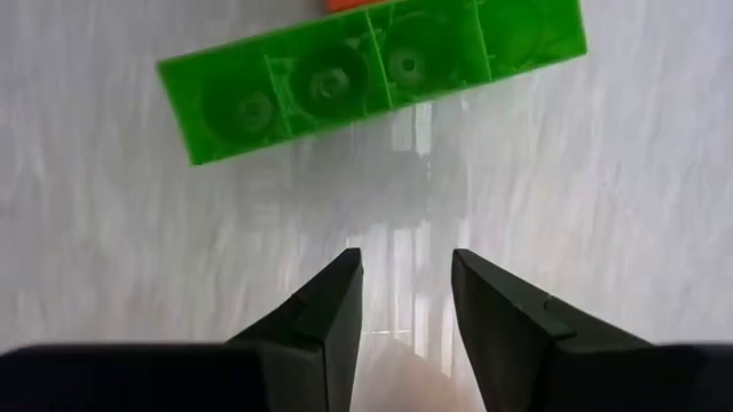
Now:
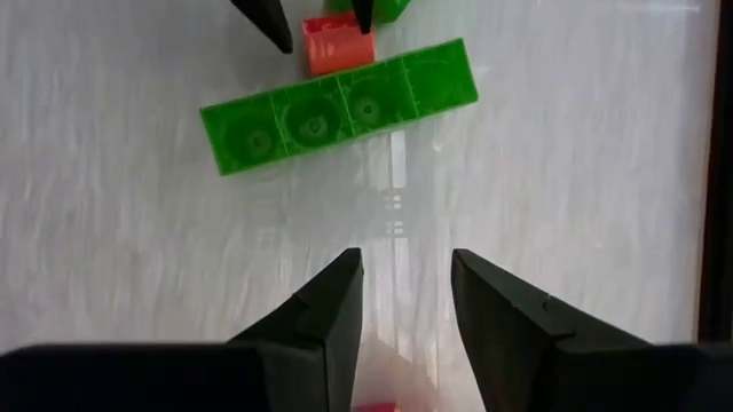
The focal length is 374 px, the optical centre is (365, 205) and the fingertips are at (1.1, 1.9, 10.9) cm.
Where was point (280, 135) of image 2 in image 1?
[279, 104]
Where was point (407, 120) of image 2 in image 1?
[472, 84]
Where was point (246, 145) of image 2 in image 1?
[236, 115]
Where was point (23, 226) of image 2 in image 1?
out of view
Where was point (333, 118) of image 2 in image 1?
[359, 76]
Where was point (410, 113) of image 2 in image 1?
[476, 74]
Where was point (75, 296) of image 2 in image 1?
[25, 304]
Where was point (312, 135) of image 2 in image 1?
[327, 97]
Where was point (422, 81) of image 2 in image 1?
[490, 22]
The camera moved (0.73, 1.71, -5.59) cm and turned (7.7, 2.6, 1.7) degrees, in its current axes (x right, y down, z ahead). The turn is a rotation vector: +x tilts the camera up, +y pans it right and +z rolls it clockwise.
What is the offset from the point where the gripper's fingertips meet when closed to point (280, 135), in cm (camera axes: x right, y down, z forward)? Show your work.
Same point in image 1: (279, 104)
Lens distortion: small
Without the rotation = (279, 104) rotated by (-7.7, -2.6, -1.7) degrees = (261, 158)
Parallax in y = 158 - 135 = 23 px
Pixels from centre = 158 - 205 = -47 px
Depth = (focal length · move down - pixels from centre · move ahead) / parallax = (374 · 1.71 - (-47) · (-5.59)) / 23 = (639.54 - 262.73) / 23 = 376.81 / 23 = 16.4 cm
Right of the camera = (x - centre x) · depth / focal length = (280 - 365) · 16.4 / 374 = -3.7 cm
Down from the camera = (y - centre y) · depth / focal length = (135 - 205) · 16.4 / 374 = -3.1 cm
From the fingertips = (right, down, depth) - fingertips = (-3.7, -3.1, 16.4) - (1.1, 1.9, 10.9) = (-4.8, -5.0, 5.5) cm
Would the fingertips close on that exact spot? no
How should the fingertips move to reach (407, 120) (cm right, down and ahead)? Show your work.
Same point in image 1: (472, 84)
Lens distortion: small
Without the rotation = (472, 84) rotated by (-7.7, -2.6, -1.7) degrees = (448, 136)
Parallax in x = 448 - 407 = 41 px
Pixels from centre = 448 - 365 = 83 px
Depth = (focal length · move right - pixels from centre · move ahead) / parallax = (374 · 0.73 - 83 · (-5.59)) / 41 = (273.02 - (-463.97)) / 41 = 736.99 / 41 = 18.0 cm
Right of the camera = (x - centre x) · depth / focal length = (407 - 365) · 18.0 / 374 = 2.0 cm
Down from the camera = (y - centre y) · depth / focal length = (120 - 205) · 18.0 / 374 = -4.1 cm
From the fingertips = (right, down, depth) - fingertips = (2.0, -4.1, 18.0) - (1.1, 1.9, 10.9) = (0.9, -6.0, 7.1) cm
Would the fingertips close on that exact spot? no
